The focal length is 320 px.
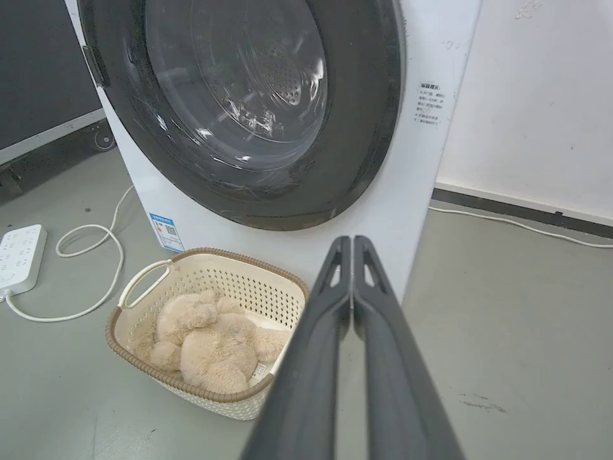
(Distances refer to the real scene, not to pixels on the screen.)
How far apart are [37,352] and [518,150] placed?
123.3 centimetres

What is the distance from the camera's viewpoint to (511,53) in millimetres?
698

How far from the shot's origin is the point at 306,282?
0.667 metres

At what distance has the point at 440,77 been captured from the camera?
0.336m

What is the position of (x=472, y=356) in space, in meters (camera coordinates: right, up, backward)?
(0.339, -0.258, -0.606)

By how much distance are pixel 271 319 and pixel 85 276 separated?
491 millimetres

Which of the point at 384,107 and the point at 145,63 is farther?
the point at 145,63

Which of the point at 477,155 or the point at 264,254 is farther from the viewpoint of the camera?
the point at 477,155

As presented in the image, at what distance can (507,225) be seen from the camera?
0.913 m

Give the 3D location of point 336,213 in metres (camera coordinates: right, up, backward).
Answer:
(0.044, 0.026, -0.462)

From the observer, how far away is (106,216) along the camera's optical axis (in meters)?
1.022

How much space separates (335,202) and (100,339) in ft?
1.886

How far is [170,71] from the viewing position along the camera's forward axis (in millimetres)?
524

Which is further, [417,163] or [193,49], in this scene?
[193,49]

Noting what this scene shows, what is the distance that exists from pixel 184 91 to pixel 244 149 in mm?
132

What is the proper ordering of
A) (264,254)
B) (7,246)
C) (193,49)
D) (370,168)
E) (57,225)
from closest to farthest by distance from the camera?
1. (370,168)
2. (193,49)
3. (264,254)
4. (7,246)
5. (57,225)

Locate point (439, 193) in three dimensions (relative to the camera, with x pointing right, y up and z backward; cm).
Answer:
(44.1, 12.1, -99.9)

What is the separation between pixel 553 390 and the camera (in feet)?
1.770

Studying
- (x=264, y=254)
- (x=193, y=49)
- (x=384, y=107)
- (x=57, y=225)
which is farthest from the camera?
(x=57, y=225)

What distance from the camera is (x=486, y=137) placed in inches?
32.89

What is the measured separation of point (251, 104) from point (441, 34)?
30.5 cm

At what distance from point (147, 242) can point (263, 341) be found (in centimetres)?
51.3

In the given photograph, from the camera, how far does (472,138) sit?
33.62 inches
